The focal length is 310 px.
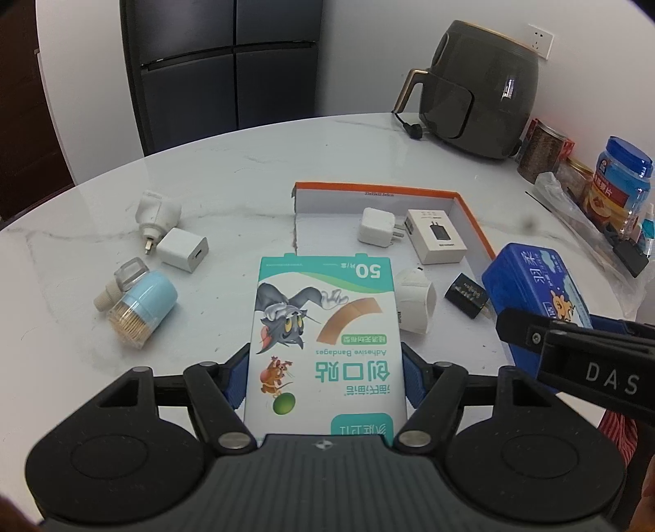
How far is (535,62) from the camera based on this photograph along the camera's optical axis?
1.329 feet

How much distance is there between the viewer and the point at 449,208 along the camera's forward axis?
0.407 m

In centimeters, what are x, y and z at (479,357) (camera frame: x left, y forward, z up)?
(-16.0, 28.7, -8.1)

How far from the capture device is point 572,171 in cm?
49.0

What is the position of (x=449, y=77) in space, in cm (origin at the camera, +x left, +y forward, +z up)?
(-25.2, 49.3, 41.9)

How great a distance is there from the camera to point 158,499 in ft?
0.128

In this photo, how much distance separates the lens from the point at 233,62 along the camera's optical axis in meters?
1.004

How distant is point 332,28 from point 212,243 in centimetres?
132.5

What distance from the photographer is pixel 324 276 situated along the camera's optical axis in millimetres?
147

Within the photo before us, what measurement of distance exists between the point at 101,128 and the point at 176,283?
1.092 m

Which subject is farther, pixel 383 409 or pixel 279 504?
pixel 383 409

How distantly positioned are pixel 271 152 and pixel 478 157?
1.509 feet

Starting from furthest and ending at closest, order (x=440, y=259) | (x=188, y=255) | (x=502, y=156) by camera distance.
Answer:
(x=502, y=156), (x=440, y=259), (x=188, y=255)

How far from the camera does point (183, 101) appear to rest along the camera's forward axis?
39.96 inches

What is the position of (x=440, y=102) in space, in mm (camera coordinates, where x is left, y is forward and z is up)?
(-242, 541, 380)

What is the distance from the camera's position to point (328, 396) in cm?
11.7

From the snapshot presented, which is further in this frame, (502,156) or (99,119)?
(99,119)

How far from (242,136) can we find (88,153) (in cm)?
90.9

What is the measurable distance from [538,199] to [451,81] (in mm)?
309

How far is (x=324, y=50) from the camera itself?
117.8 centimetres

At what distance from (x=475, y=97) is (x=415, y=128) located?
0.157m

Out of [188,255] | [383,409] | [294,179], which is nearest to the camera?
[383,409]

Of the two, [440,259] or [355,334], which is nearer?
[355,334]
